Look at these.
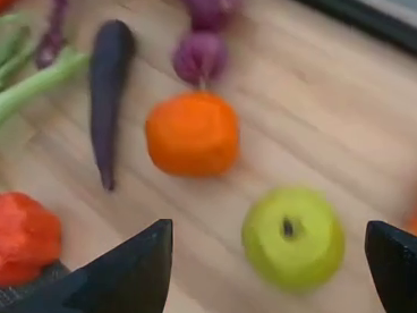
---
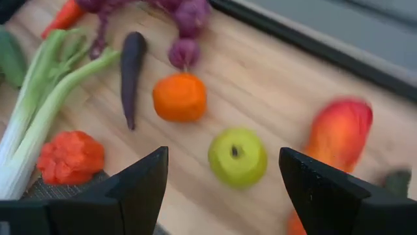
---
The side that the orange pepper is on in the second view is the left.
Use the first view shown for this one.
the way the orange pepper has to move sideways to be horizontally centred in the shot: right.
